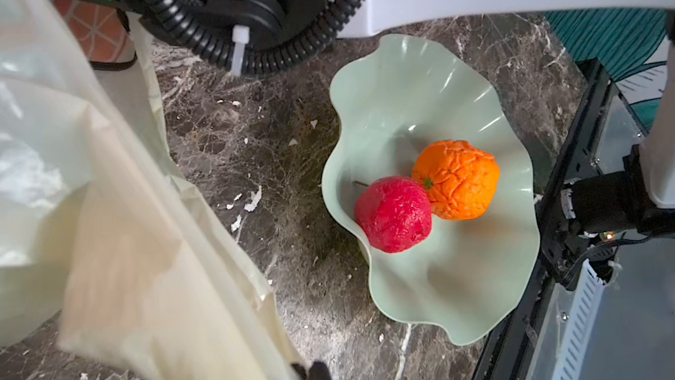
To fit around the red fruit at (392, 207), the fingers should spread 2.1 inches.
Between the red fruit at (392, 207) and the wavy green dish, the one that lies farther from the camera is the wavy green dish.
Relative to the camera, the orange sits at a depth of 12.3 inches.
